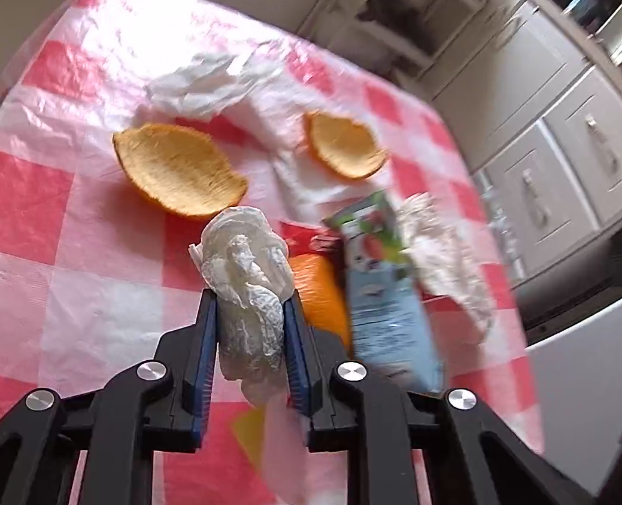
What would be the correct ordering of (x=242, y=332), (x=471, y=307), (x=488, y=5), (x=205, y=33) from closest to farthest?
1. (x=242, y=332)
2. (x=471, y=307)
3. (x=205, y=33)
4. (x=488, y=5)

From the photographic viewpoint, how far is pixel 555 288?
795mm

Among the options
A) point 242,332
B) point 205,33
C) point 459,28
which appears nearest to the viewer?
point 242,332

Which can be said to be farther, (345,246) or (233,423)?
(345,246)

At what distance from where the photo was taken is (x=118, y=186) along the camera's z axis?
0.179 metres

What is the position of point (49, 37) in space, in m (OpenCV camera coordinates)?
(-0.185, -0.154, 0.183)

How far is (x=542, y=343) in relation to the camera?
59.8 cm

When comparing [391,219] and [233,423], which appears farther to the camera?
[391,219]

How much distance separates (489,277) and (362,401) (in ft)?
1.178

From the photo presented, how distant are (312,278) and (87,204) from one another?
0.415 ft

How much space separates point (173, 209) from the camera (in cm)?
17.8

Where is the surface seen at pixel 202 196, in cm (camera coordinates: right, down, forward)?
(-5.9, -3.1, 19.5)

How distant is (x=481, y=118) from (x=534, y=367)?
27.19 inches

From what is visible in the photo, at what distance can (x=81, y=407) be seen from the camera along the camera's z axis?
0.065m

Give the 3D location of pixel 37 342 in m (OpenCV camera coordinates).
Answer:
(-0.112, 0.043, 0.122)

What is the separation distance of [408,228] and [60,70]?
279mm

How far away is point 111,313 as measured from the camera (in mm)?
150

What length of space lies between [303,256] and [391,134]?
240mm

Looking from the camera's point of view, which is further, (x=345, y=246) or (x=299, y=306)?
(x=345, y=246)

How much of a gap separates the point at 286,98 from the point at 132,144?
168mm

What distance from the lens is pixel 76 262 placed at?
148 millimetres

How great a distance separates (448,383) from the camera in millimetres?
263

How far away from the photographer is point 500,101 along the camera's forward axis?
888 millimetres
